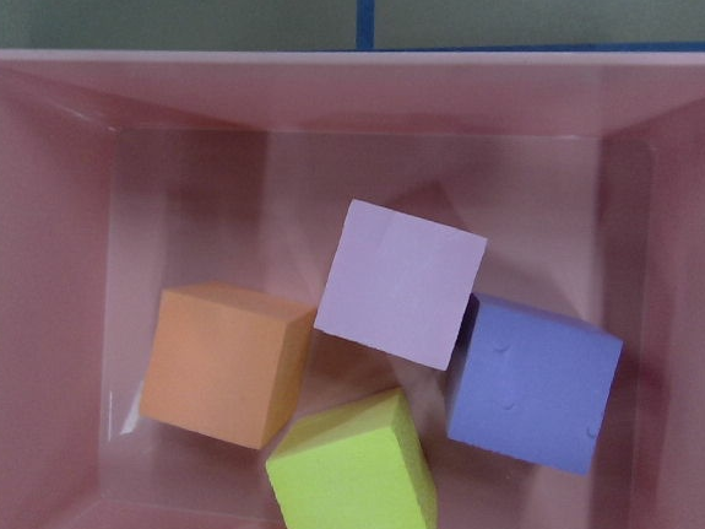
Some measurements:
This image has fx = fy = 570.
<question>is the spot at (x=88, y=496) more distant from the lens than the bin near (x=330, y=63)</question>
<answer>Yes</answer>
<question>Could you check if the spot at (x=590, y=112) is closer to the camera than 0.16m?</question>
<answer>No</answer>
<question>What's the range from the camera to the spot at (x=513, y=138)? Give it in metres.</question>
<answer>0.303m</answer>
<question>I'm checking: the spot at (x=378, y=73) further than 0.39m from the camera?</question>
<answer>No</answer>
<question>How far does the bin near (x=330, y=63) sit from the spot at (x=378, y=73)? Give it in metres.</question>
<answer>0.020m</answer>
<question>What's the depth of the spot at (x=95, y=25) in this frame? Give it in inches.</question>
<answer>13.4in</answer>
